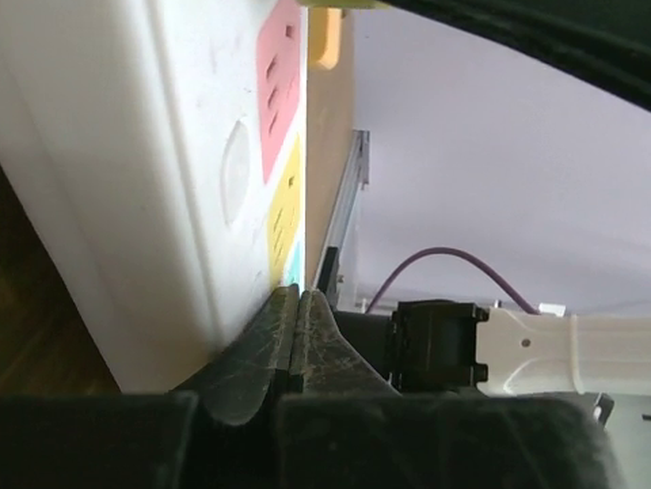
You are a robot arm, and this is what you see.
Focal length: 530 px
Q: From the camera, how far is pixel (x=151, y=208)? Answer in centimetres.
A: ~7.3 cm
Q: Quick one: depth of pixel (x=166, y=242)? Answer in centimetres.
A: ~7.8 cm
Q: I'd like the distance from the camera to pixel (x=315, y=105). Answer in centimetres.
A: ~38.8 cm
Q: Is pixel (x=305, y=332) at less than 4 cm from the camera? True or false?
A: false
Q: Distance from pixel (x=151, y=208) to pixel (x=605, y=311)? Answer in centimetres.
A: ~89.3 cm
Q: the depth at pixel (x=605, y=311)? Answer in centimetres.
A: ~83.0 cm
